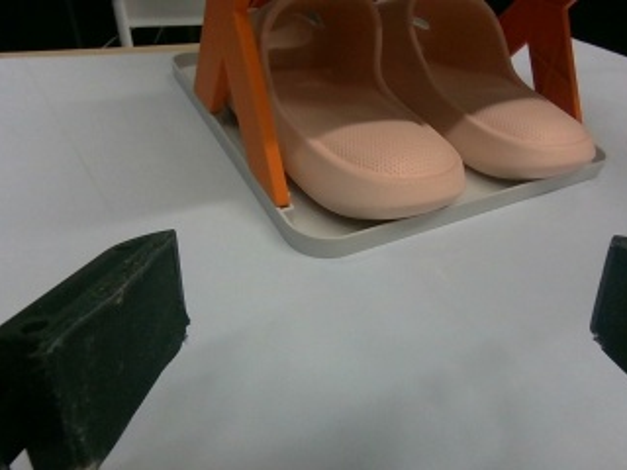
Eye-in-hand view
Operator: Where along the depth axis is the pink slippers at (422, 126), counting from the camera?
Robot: About 23.2 centimeters from the camera.
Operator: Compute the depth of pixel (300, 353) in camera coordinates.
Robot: Depth: 15.9 centimeters.
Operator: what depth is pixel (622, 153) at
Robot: Around 30.8 centimeters.
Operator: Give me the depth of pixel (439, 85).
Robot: Looks like 28.0 centimeters.
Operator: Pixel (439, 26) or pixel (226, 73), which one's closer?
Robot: Looks like pixel (226, 73).
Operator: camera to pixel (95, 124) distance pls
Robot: 28.1 centimeters.
